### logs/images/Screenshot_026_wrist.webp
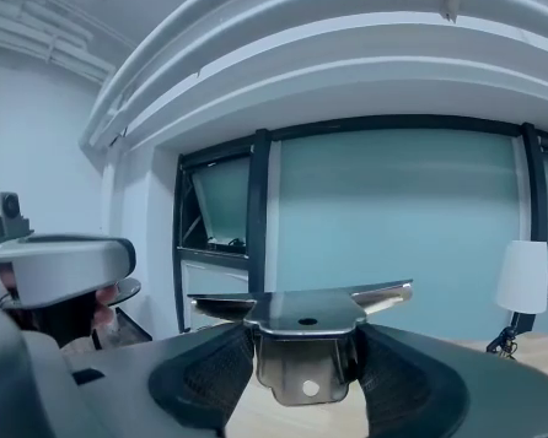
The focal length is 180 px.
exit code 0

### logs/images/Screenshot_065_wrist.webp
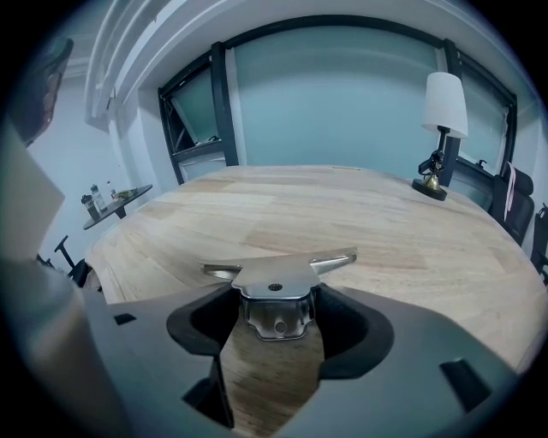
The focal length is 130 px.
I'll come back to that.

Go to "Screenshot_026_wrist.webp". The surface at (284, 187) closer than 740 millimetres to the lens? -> no
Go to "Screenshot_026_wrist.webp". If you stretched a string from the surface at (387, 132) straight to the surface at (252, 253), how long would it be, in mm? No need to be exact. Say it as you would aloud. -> one thousand eighty-nine millimetres
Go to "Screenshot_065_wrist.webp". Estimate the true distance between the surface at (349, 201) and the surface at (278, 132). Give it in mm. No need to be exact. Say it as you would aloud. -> eight hundred sixty-two millimetres
